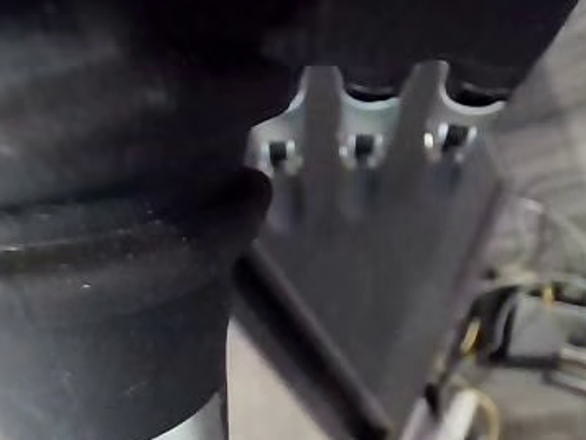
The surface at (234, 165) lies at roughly 0.07m from the camera.
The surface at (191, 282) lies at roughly 0.06m from the camera.
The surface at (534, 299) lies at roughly 0.83m from the camera.
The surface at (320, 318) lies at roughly 0.29m from the camera.
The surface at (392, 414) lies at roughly 0.32m from the camera.
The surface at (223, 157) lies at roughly 0.07m from the camera.
